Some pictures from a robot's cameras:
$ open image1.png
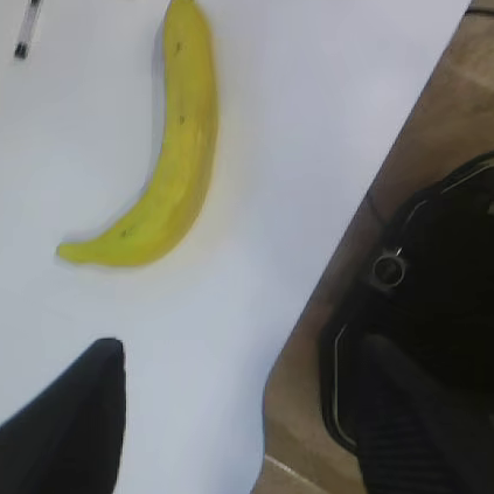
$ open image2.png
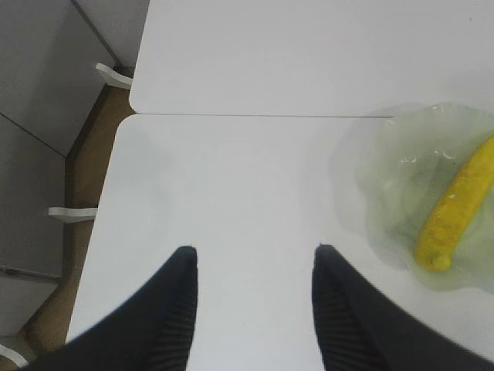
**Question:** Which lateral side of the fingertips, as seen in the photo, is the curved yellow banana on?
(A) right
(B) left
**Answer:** A

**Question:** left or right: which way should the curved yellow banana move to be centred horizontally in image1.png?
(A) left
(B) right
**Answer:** B

